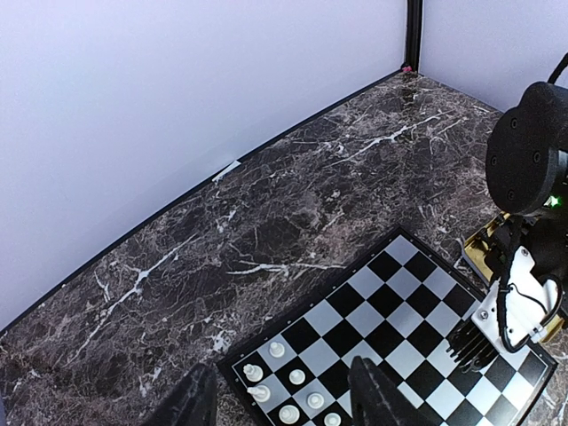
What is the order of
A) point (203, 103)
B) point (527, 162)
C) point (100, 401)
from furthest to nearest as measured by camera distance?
point (203, 103) > point (100, 401) > point (527, 162)

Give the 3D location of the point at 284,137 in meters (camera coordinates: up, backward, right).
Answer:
(0.144, -0.557, 0.015)

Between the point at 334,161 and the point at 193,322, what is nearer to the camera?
the point at 193,322

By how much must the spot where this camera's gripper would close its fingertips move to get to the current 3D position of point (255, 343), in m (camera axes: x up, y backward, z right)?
(-0.086, -0.219, -0.026)

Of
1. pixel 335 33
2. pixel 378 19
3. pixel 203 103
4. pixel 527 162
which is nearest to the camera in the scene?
pixel 527 162

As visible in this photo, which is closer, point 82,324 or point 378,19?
point 82,324

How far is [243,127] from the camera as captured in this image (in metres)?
0.528

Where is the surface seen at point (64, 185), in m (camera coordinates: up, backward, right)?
(0.043, -0.373, -0.313)

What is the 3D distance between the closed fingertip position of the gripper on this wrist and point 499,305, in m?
0.148

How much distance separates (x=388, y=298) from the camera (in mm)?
315

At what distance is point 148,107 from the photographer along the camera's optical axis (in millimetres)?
400

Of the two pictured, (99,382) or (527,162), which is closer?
(527,162)

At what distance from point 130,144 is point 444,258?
46.7 cm

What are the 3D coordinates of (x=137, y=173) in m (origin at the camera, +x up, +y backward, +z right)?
(0.064, -0.446, -0.221)

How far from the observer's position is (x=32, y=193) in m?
0.344

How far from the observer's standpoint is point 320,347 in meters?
0.296

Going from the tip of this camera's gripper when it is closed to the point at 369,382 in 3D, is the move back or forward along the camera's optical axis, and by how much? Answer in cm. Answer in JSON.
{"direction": "back", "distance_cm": 2.0}

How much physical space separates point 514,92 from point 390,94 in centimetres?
31.7

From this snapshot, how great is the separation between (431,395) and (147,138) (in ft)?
1.622

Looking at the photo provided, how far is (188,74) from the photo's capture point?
16.13 inches

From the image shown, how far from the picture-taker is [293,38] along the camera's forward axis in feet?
1.570

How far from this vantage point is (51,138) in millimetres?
327

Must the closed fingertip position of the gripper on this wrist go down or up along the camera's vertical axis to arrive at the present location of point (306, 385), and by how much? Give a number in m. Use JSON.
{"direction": "down", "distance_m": 0.118}

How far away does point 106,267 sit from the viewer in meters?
0.429

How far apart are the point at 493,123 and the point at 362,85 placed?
0.314m

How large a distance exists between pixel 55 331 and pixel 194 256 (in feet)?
0.876

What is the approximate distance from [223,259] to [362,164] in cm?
26.5
